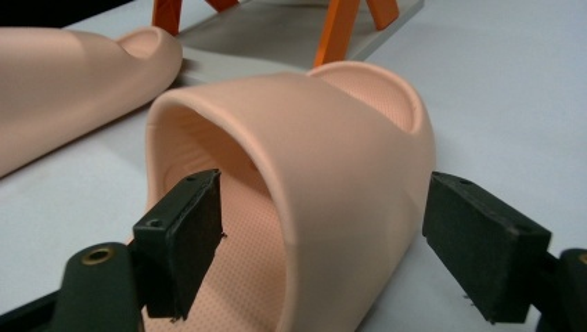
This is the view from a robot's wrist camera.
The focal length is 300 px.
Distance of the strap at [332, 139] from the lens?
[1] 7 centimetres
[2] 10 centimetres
[2] 10 centimetres

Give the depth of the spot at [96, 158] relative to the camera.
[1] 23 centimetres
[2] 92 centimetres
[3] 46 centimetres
[1] 23 centimetres

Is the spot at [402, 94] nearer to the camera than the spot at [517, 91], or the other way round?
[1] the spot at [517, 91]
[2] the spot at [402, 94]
[2] the spot at [402, 94]

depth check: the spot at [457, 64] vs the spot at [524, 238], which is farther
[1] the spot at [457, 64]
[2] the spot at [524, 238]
[1] the spot at [457, 64]

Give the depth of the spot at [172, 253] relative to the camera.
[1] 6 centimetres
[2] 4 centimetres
[1] 6 centimetres

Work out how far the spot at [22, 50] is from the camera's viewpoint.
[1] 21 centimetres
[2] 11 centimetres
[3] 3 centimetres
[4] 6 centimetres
[1] 21 centimetres

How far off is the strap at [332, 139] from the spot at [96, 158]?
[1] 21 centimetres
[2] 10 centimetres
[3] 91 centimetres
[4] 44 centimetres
[1] 21 centimetres

